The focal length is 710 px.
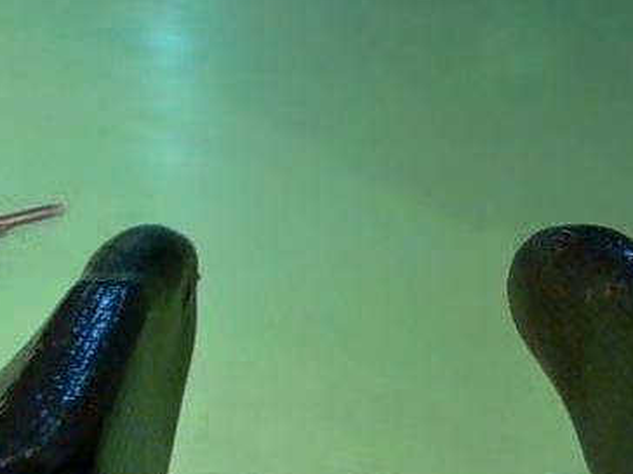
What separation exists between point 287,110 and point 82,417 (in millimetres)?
306

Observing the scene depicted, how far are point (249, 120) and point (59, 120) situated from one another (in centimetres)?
9.4

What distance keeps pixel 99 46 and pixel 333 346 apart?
246 mm

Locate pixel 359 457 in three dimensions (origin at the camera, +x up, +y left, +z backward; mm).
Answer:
(-71, -14, -227)

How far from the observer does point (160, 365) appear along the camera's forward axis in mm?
81

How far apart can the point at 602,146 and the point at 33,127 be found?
0.916 feet

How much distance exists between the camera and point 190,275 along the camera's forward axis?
0.330ft

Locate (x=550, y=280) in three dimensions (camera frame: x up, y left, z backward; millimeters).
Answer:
(-6, -31, -94)

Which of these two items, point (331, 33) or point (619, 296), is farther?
point (331, 33)

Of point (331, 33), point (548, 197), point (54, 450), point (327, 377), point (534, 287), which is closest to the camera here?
point (54, 450)

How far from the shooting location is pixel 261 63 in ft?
1.274

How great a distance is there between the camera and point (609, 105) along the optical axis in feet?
1.193

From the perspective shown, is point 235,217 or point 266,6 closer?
point 235,217

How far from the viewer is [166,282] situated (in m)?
0.084

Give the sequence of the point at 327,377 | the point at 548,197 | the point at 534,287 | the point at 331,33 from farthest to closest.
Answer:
the point at 331,33 → the point at 548,197 → the point at 327,377 → the point at 534,287

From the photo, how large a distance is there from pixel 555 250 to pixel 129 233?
0.187 feet

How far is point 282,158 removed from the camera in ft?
1.082

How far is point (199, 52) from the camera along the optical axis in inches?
15.53

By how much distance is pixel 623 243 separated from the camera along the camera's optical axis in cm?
8.7

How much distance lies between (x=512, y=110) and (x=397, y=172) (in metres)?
0.082

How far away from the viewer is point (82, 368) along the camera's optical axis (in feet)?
0.217

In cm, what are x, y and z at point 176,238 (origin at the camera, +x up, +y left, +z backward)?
(0.0, 1.9, -9.6)

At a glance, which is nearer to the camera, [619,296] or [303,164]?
[619,296]
